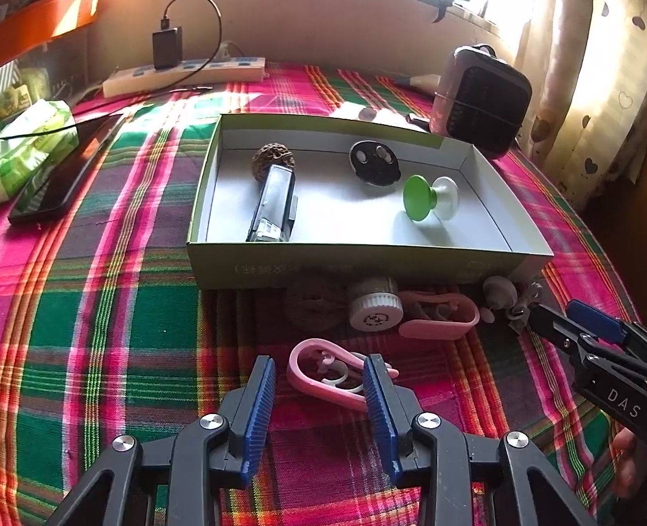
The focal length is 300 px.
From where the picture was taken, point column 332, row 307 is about 5.4 inches away.
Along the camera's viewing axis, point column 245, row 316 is 5.8 inches out.
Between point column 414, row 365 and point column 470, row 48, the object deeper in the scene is point column 470, row 48.
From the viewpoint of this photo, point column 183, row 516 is 1.6 inches away.
